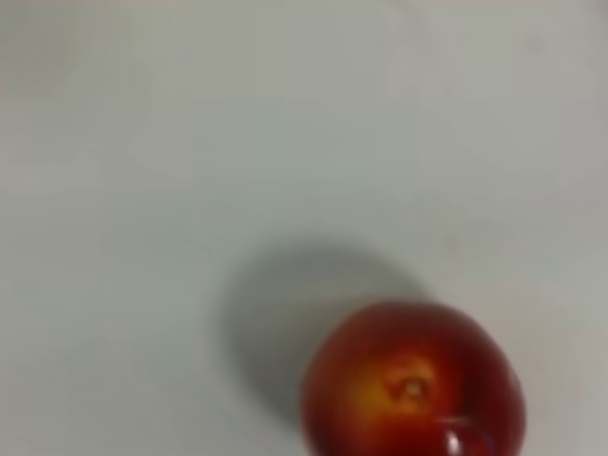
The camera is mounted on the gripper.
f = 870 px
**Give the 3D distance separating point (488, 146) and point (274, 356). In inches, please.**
4.4

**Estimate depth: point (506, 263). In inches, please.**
12.8

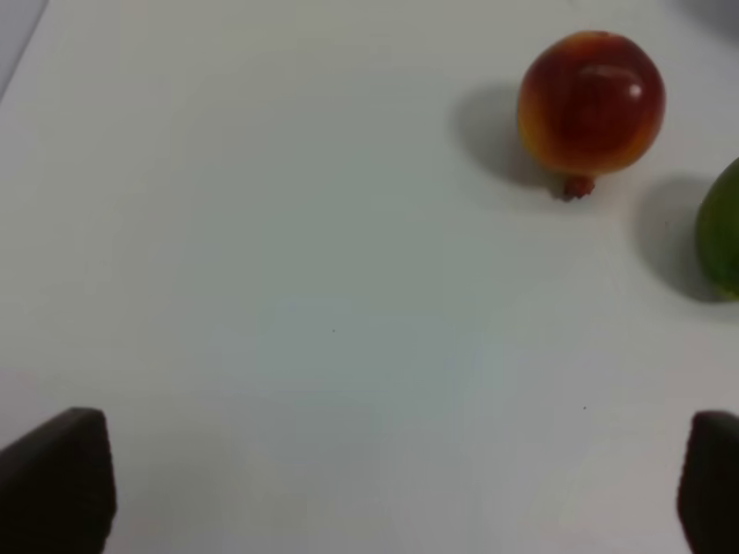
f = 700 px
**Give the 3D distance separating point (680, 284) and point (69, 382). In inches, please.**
13.3

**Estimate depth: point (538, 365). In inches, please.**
14.8

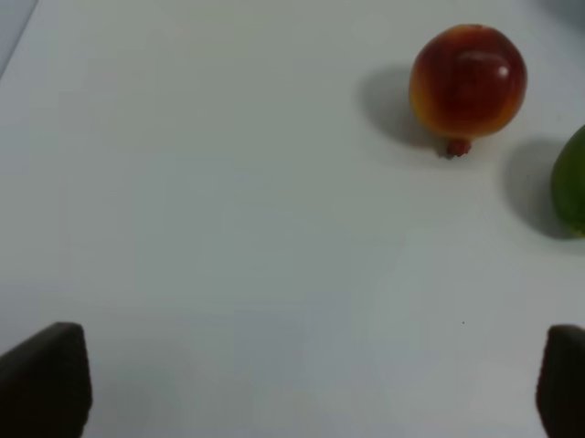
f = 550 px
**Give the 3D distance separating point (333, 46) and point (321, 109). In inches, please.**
2.7

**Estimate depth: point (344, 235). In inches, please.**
15.5

